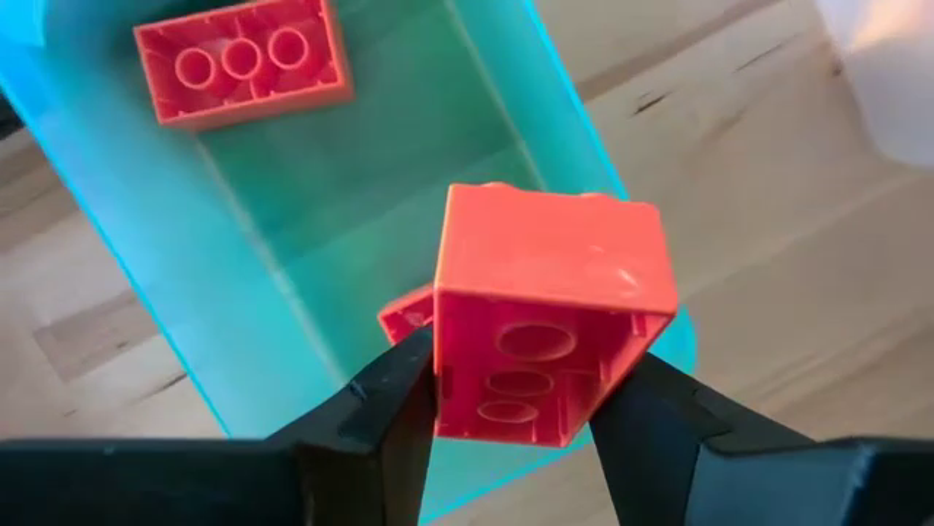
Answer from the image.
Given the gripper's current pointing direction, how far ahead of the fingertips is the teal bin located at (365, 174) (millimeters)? 88
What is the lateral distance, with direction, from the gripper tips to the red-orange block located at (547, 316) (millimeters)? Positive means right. 1
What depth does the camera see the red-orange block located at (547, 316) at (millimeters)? 67
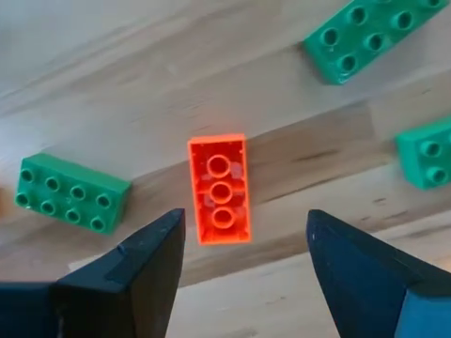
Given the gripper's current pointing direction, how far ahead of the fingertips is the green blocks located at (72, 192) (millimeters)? 70
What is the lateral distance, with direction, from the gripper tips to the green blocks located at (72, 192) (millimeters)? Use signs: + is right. -101
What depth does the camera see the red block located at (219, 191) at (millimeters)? 174
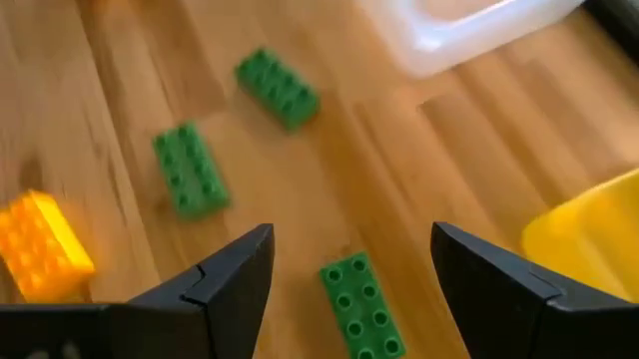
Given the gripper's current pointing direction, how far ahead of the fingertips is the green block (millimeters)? 60
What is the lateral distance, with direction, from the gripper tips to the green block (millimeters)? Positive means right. 11
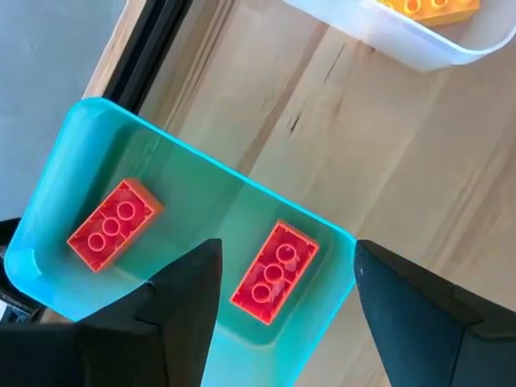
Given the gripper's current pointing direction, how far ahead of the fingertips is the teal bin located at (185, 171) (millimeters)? 151
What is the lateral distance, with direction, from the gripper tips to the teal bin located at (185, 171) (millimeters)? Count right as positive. -67
